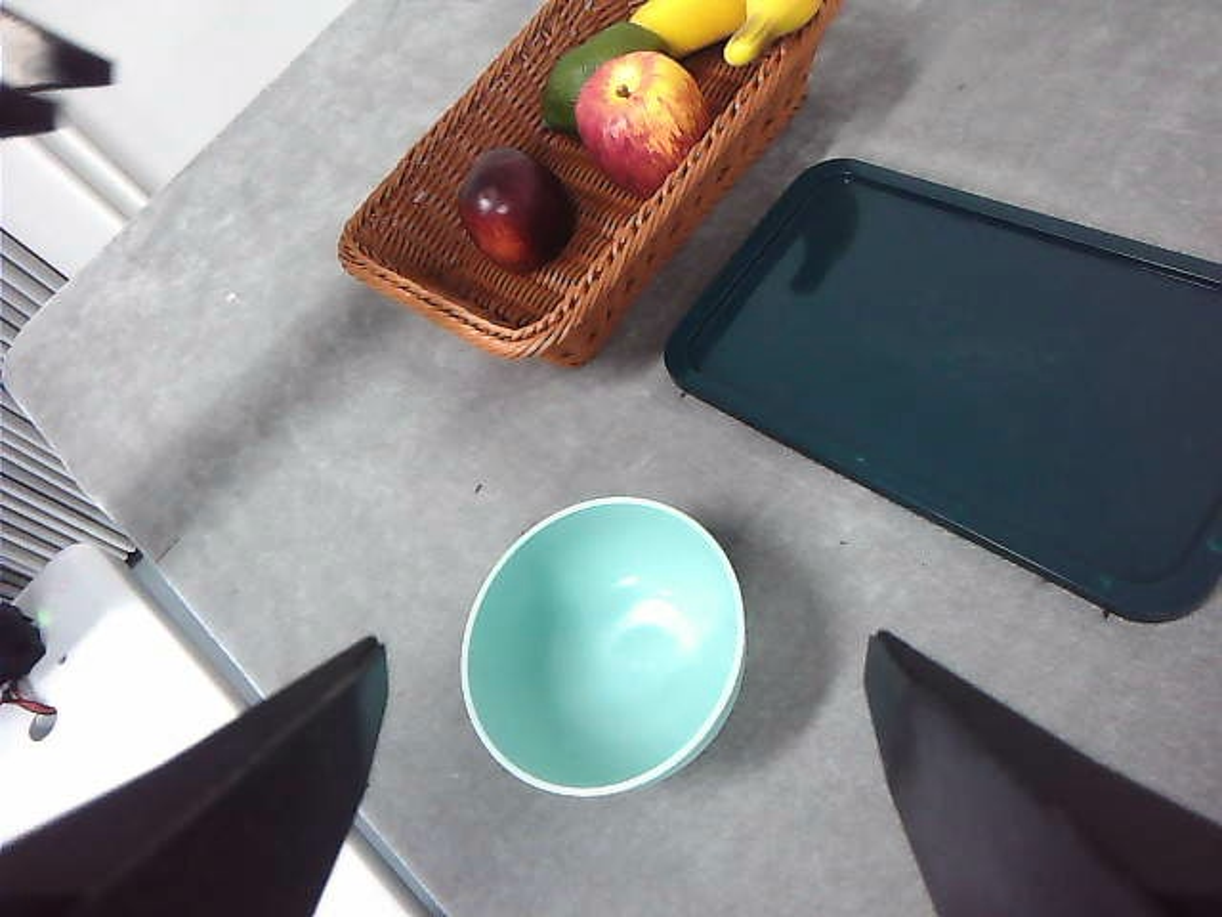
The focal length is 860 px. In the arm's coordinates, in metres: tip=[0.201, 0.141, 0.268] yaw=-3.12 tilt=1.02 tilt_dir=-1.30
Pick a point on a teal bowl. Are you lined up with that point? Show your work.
Teal bowl: at (604, 640)
Spot straight below the gripper: (876, 898)
Error right in the picture ~ -0.102 m
Error up in the picture ~ 0.107 m
Picture right, in the arm's axes = (cos(yaw), sin(yaw)) = (cos(-3.12), sin(-3.12)) = (-1.000, -0.022)
Picture up, in the arm's axes = (-sin(yaw), cos(yaw)) = (0.022, -1.000)
Move = error right * picture right + error up * picture up = -0.102 * (-1.000, -0.022) + 0.107 * (0.022, -1.000) = (0.104, -0.105) m
Target = tip + move = (0.201, 0.141) + (0.104, -0.105) = (0.305, 0.036) m
Length of the move = sqrt(0.104**2 + (-0.105)**2) = 0.148 m
Lined up (within 0.02 m)? 0.148 >= 0.02, so no
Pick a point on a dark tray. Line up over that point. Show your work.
Dark tray: at (1007, 367)
Spot straight below the gripper: (876, 898)
Error right in the picture ~ 0.094 m
Error up in the picture ~ 0.210 m
Picture right, in the arm's axes = (cos(yaw), sin(yaw)) = (cos(-3.12), sin(-3.12)) = (-1.000, -0.022)
Picture up, in the arm's axes = (-sin(yaw), cos(yaw)) = (0.022, -1.000)
Move = error right * picture right + error up * picture up = 0.094 * (-1.000, -0.022) + 0.210 * (0.022, -1.000) = (-0.089, -0.212) m
Target = tip + move = (0.201, 0.141) + (-0.089, -0.212) = (0.112, -0.071) m
Length of the move = sqrt((-0.089)**2 + (-0.212)**2) = 0.230 m
Lined up before moving (within 0.02 m)? 0.230 >= 0.02, so no
